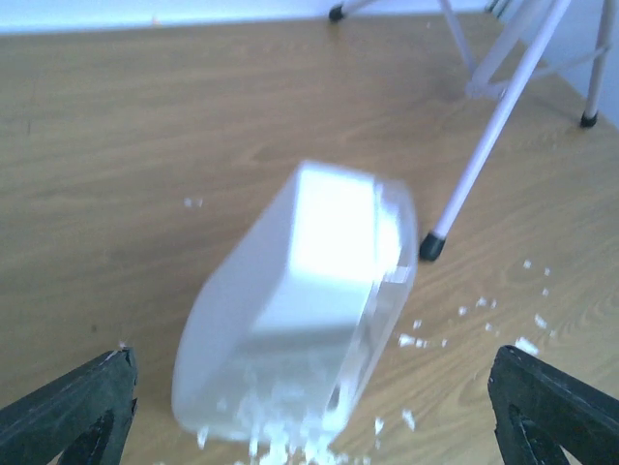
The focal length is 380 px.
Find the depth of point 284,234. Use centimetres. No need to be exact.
roughly 11 cm

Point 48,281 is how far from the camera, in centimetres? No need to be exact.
roughly 27 cm

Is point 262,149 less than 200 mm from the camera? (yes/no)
no

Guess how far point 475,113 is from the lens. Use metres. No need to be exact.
roughly 0.50 m

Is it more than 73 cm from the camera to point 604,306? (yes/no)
no

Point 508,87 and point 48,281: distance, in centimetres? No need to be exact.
roughly 39 cm

